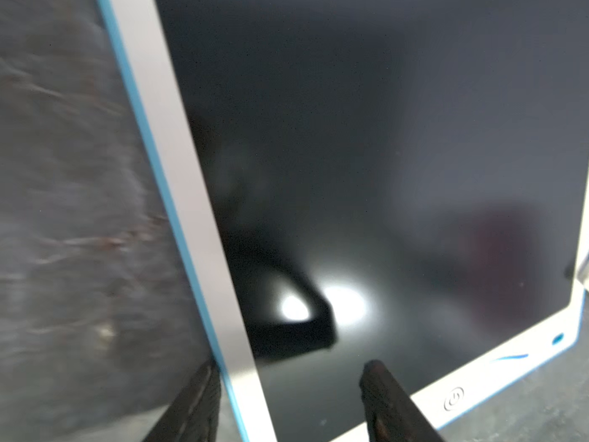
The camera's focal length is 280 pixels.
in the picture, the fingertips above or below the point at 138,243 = below
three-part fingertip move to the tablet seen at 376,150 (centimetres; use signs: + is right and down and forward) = (3.1, -6.4, 3.0)
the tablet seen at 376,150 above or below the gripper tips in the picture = above
